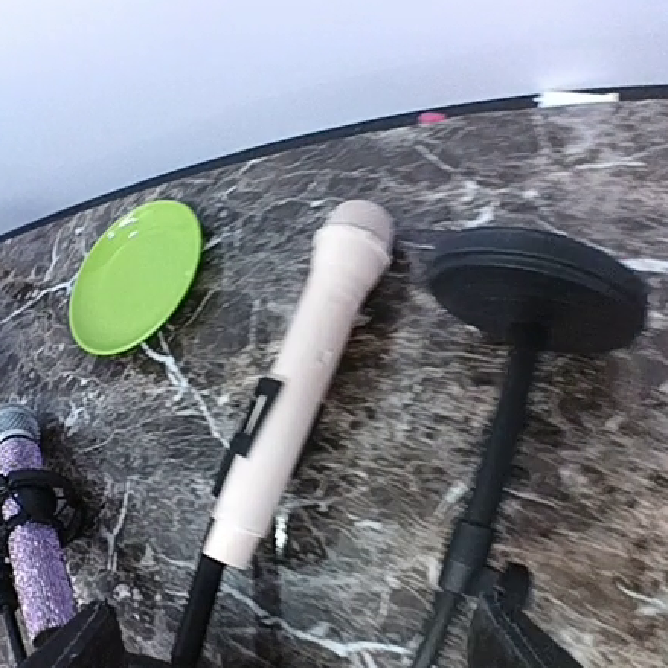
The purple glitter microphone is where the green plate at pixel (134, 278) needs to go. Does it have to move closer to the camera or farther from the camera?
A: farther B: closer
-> B
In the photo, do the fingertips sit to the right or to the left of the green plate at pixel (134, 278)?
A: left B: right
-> B
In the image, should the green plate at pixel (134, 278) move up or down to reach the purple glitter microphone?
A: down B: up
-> A
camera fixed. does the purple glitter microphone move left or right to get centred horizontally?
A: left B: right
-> B
